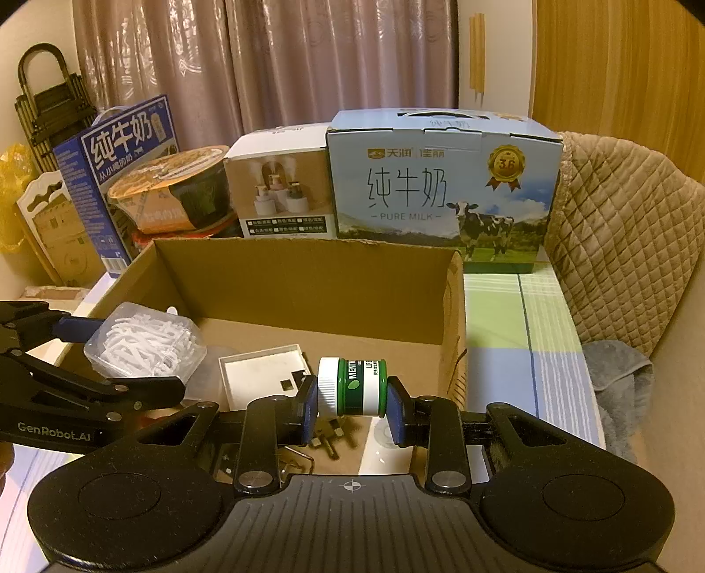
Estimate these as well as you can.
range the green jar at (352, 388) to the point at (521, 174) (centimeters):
32.9
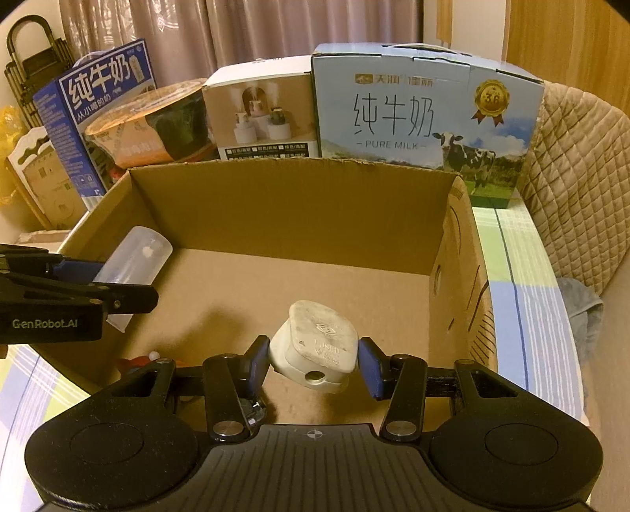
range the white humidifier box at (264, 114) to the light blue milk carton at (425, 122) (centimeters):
18.6
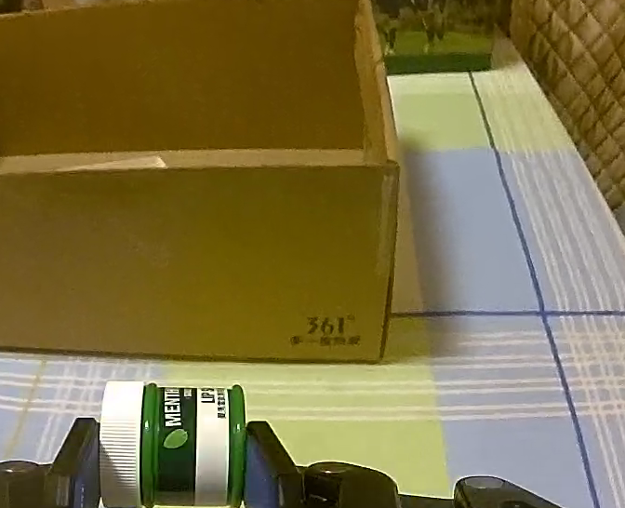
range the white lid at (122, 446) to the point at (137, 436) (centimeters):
0.3
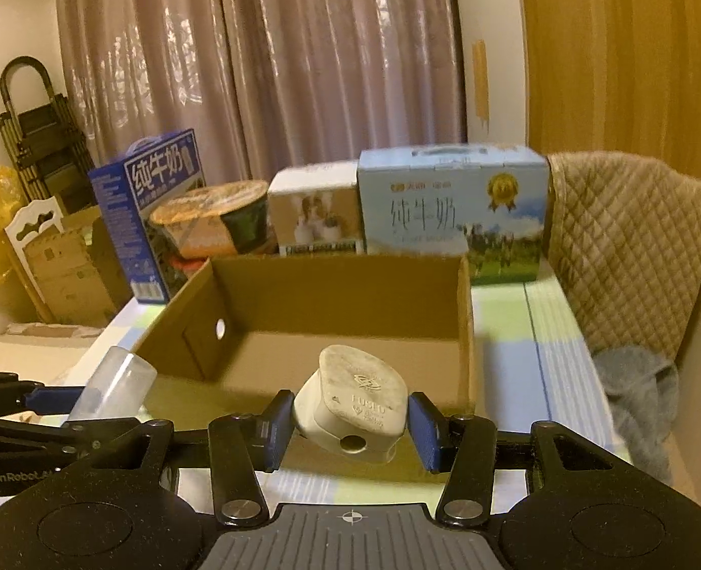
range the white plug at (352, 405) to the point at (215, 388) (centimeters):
20.9
